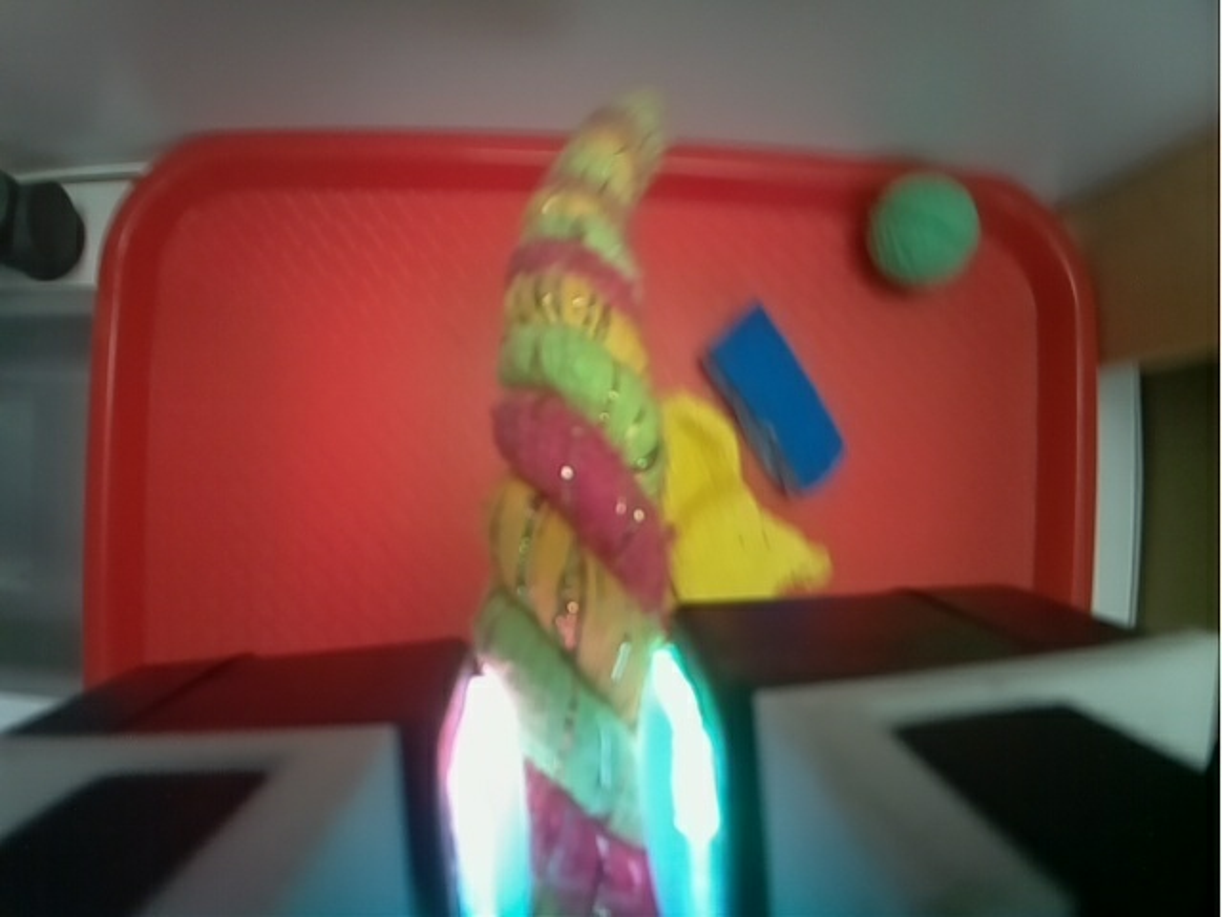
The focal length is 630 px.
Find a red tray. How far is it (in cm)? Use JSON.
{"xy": [294, 467], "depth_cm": 24.5}
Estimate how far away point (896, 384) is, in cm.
24.8
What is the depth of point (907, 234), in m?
0.22
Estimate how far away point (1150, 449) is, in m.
0.25
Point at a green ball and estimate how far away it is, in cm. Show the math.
Location: (923, 220)
Opposite edges: (924, 174), (924, 285)
Size in the image = 285 - 174 = 111 px
True size ≈ 3.9 cm
Distance from the camera = focal length × true size / size in the image = 630 × 3.9 / 111 = 22.1 cm
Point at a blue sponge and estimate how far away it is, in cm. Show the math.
Location: (753, 367)
Opposite edges: (728, 330), (820, 478)
Size in the image = √((820 - 728)² + (478 - 330)²) = 174 px
True size ≈ 6.4 cm
Distance from the camera = focal length × true size / size in the image = 630 × 6.4 / 174 = 23.2 cm
